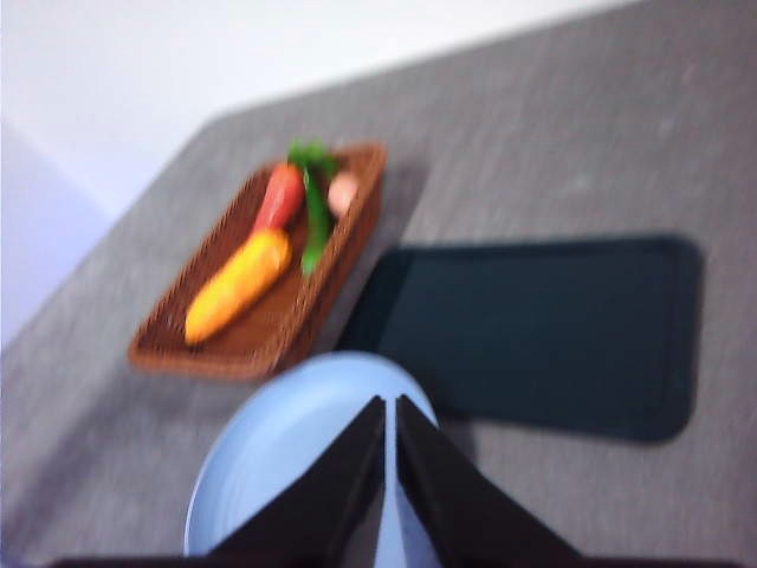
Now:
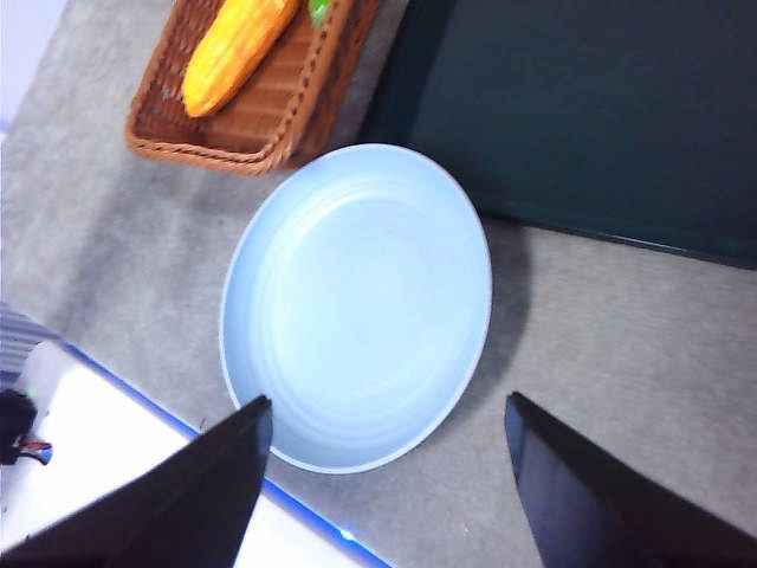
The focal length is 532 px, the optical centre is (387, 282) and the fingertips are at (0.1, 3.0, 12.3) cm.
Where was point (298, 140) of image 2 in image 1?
[285, 352]
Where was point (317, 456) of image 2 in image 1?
out of view
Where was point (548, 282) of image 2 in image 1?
[491, 464]
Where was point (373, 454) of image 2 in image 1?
out of view
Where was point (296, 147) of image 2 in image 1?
[282, 357]
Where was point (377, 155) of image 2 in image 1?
[352, 361]
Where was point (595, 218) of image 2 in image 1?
[523, 412]
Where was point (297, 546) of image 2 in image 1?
out of view
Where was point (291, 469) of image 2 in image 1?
out of view
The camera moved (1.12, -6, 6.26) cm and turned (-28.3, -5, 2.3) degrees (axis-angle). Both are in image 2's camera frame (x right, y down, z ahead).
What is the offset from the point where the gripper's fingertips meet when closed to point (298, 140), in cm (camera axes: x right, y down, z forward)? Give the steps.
In image 1: (285, 352)
Lens distortion: small
With the camera's turn undone = (285, 352) rotated by (28.3, 5, -2.3) degrees = (326, 84)
Shift in y = 84 - 140 = -56 px
Pixels from centre = 84 - 282 = -198 px
Depth = (focal length * move down - pixels from centre * move ahead) / shift = (532 * (-6) - (-198) * 6.26) / (-56) = (-3192 - (-1239.48)) / (-56) = -1952.52 / (-56) = 34.9 cm
Right of the camera = (x - centre x) * depth / focal length = (298 - 387) * 34.9 / 532 = -5.8 cm
Down from the camera = (y - centre y) * depth / focal length = (140 - 282) * 34.9 / 532 = -9.3 cm
From the fingertips = (right, down, depth) - fingertips = (-5.8, -9.3, 34.9) - (0.1, 3.0, 12.3) = (-5.9, -12.3, 22.6) cm
Between the fingers? no
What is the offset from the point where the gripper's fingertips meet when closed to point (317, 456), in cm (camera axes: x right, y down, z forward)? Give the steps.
In image 1: out of view, so can't triangulate
Depth: about 30.6 cm
Right of the camera = (x - centre x) * depth / focal length = (317 - 387) * 30.6 / 532 = -4.0 cm
Down from the camera = (y - centre y) * depth / focal length = (456 - 282) * 30.6 / 532 = 10.0 cm
From the fingertips = (right, down, depth) - fingertips = (-4.0, 10.0, 30.6) - (0.1, 3.0, 12.3) = (-4.1, 7.0, 18.3) cm
Between the fingers? no
